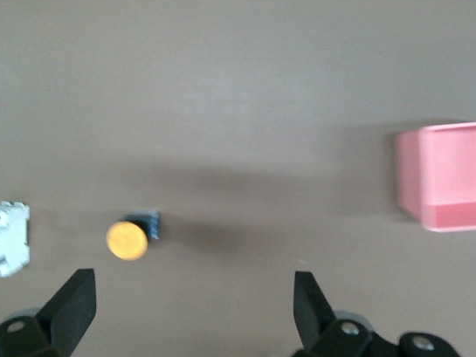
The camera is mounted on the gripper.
distance, fingertips to the yellow button at pixel x=126, y=238: 203 mm.
